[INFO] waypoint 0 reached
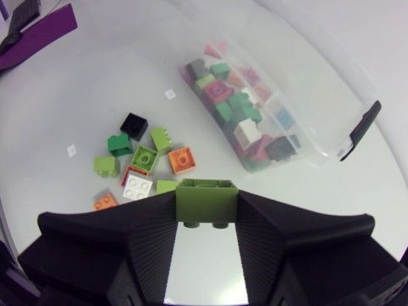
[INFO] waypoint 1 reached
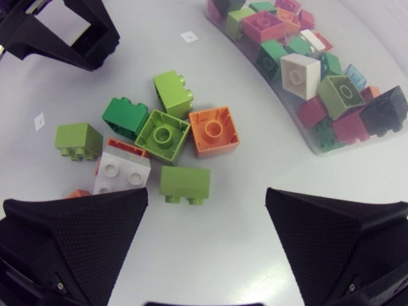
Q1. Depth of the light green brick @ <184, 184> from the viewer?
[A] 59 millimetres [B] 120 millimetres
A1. [B] 120 millimetres

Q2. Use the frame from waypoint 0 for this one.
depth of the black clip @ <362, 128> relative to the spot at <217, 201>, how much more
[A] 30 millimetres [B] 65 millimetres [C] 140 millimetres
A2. [A] 30 millimetres

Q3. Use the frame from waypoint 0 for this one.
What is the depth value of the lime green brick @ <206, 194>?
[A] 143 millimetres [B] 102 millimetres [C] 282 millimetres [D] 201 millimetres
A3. [B] 102 millimetres

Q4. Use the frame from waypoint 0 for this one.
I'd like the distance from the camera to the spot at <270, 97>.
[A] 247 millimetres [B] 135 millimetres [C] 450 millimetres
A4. [B] 135 millimetres

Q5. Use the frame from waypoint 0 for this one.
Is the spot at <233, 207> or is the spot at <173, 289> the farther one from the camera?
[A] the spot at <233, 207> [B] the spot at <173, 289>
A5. [B] the spot at <173, 289>

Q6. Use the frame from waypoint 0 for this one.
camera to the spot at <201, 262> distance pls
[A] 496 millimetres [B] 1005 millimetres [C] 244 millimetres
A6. [C] 244 millimetres

